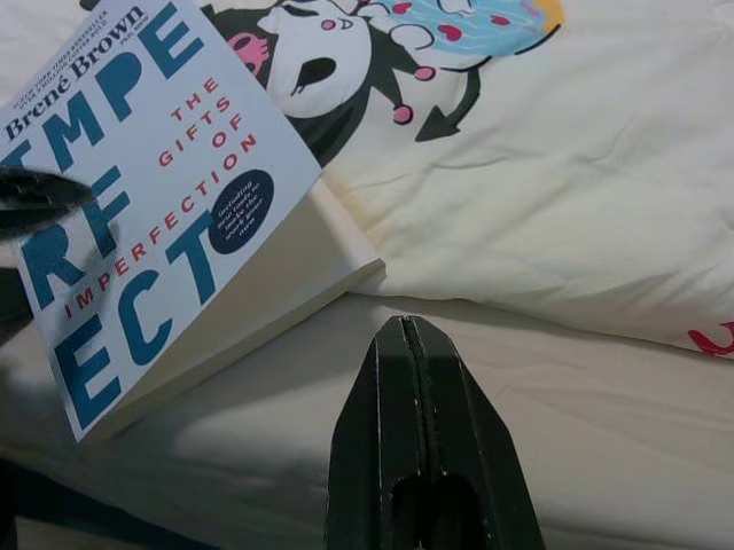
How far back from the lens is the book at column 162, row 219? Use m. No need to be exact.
0.19 meters
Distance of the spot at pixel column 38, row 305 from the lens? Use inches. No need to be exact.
8 inches
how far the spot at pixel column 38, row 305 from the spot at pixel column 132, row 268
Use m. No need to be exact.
0.06 meters
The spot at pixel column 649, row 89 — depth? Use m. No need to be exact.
0.23 meters
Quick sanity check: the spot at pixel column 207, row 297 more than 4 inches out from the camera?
yep
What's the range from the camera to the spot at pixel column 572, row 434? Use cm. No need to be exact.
19 centimeters
